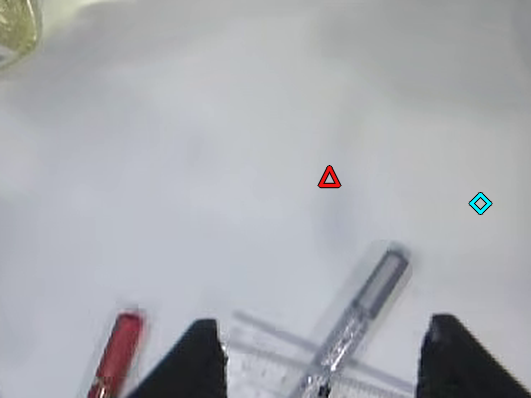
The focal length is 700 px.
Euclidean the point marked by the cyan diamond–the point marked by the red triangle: 7.4 centimetres
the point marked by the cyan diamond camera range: 32.6 centimetres
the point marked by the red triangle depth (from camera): 34.3 centimetres
